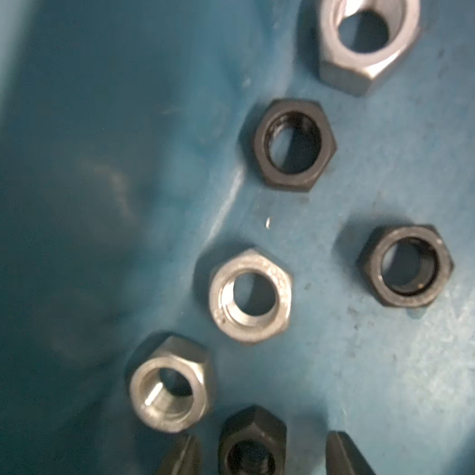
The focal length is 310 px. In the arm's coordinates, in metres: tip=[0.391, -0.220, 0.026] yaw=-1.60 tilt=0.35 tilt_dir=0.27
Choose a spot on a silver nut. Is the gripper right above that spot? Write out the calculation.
Silver nut: pixel (247, 328)
Where the gripper would land: (250, 443)
Offset right in the picture ~ -0.001 m
Offset up in the picture ~ 0.035 m
Picture right, in the arm's axes = (cos(yaw), sin(yaw)) = (cos(-1.60), sin(-1.60)) = (-0.029, -1.000)
Picture up, in the arm's axes = (-sin(yaw), cos(yaw)) = (1.000, -0.029)
Move = offset right * picture right + offset up * picture up = -0.001 * (-0.029, -1.000) + 0.035 * (1.000, -0.029) = (0.035, 0.000) m
Goal = tip + move = (0.391, -0.220) + (0.035, 0.000) = (0.426, -0.220) m
Distance to move = sqrt(0.035**2 + 0.000**2) = 0.035 m
Lined up (within 0.02 m)? 0.035 >= 0.02, so no
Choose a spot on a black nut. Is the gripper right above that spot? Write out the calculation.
Black nut: pixel (289, 113)
Where the gripper would land: (250, 443)
Offset right in the picture ~ 0.010 m
Offset up in the picture ~ 0.090 m
Picture right, in the arm's axes = (cos(yaw), sin(yaw)) = (cos(-1.60), sin(-1.60)) = (-0.029, -1.000)
Picture up, in the arm's axes = (-sin(yaw), cos(yaw)) = (1.000, -0.029)
Move = offset right * picture right + offset up * picture up = 0.010 * (-0.029, -1.000) + 0.090 * (1.000, -0.029) = (0.090, -0.013) m
Goal = tip + move = (0.391, -0.220) + (0.090, -0.013) = (0.481, -0.233) m
Distance to move = sqrt(0.090**2 + (-0.013)**2) = 0.091 m
Lined up (within 0.02 m)? 0.091 >= 0.02, so no
